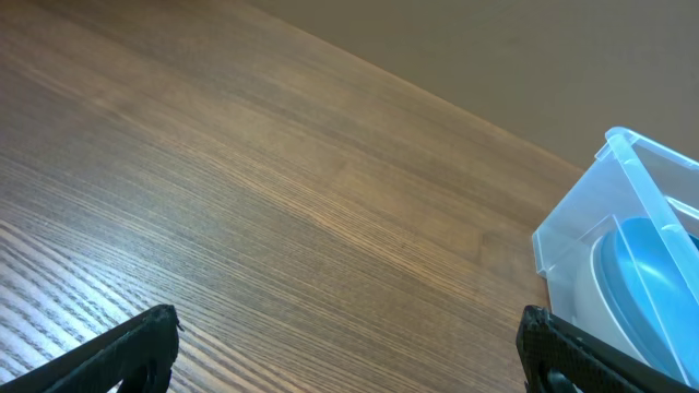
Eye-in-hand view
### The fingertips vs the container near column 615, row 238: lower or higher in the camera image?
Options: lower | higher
lower

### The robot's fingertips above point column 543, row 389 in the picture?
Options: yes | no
yes

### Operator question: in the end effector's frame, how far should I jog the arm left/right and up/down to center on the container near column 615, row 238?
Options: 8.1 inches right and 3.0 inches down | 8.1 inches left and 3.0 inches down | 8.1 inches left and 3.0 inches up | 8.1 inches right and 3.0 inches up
8.1 inches right and 3.0 inches down

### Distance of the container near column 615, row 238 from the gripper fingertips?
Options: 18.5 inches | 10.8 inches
10.8 inches

